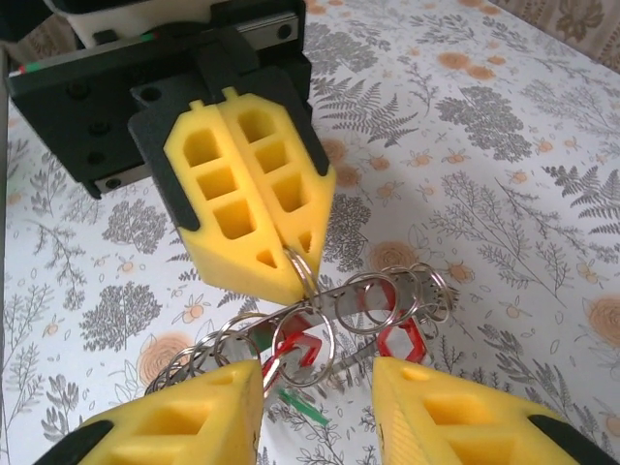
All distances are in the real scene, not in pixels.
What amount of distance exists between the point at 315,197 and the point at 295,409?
190 millimetres

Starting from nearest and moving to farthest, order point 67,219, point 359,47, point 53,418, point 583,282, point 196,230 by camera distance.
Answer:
point 196,230 < point 53,418 < point 583,282 < point 67,219 < point 359,47

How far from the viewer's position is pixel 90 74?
0.109 meters

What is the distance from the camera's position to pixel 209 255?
0.352 ft

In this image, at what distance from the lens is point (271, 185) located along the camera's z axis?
11.4 centimetres

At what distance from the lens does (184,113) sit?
111mm

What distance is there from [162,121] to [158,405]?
0.078 meters

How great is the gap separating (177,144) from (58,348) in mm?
263

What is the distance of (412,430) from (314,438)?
8.30 inches

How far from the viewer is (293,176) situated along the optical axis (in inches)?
4.59

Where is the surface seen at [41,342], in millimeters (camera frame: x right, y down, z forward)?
(-211, 85, 290)

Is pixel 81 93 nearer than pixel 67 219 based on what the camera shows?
Yes

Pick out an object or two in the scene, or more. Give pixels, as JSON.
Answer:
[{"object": "keys", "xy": [287, 349]}, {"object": "keyring", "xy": [373, 300]}]

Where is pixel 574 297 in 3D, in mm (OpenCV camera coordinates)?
(205, 51, 293)

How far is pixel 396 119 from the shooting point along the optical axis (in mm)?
428

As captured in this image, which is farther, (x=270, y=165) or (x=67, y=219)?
(x=67, y=219)

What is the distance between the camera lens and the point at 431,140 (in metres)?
0.406

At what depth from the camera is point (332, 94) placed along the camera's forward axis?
0.462m
